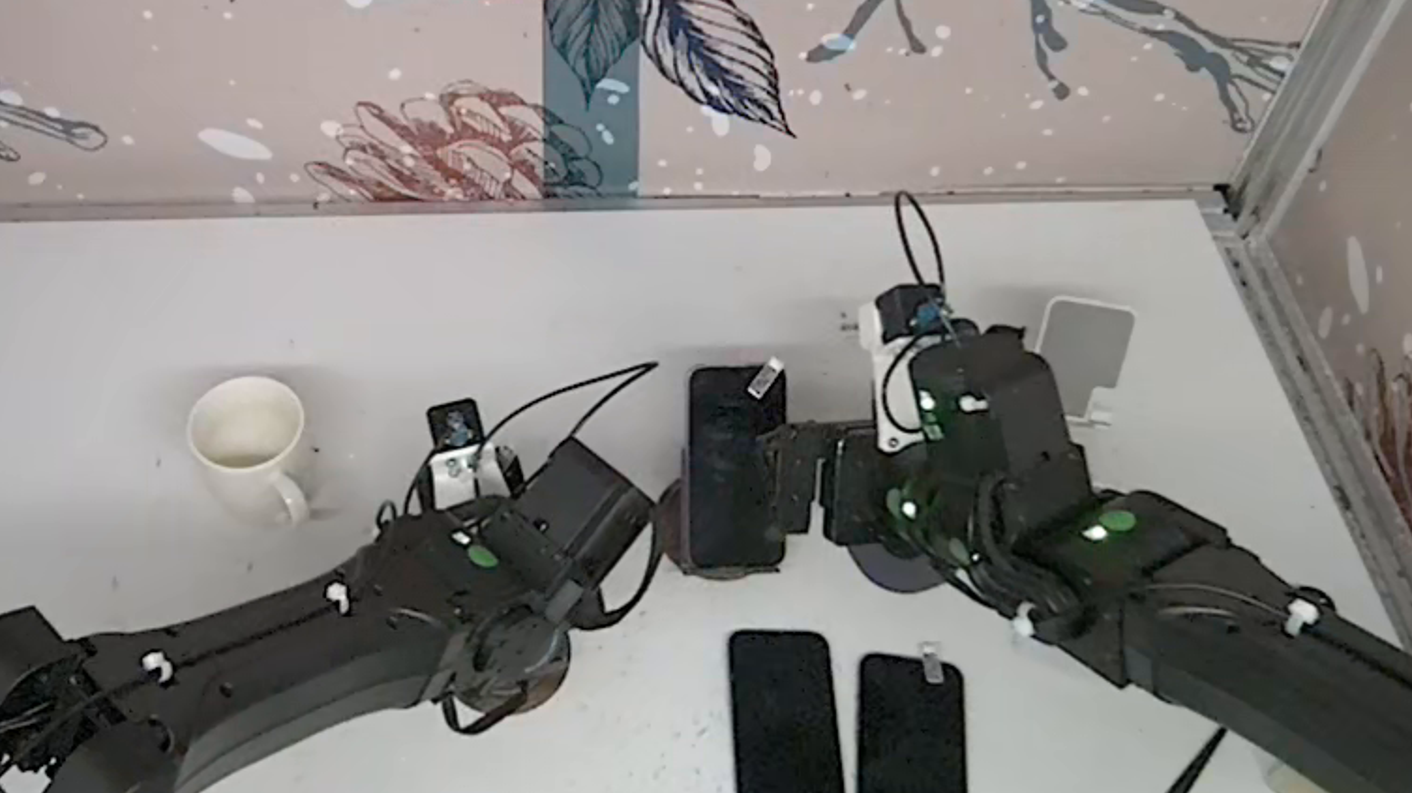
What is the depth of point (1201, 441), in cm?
106.9
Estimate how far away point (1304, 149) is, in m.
1.206
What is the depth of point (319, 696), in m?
0.550
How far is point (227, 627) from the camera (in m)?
0.549
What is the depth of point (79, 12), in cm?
111.8
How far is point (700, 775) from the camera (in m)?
0.897
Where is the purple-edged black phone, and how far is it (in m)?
(724, 398), 0.944 m
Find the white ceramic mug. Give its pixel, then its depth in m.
(242, 430), 1.004 m
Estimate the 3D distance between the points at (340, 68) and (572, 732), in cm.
58.7
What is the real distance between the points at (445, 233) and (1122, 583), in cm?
77.5
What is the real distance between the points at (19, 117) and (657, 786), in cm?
78.6
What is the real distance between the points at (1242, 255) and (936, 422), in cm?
73.3
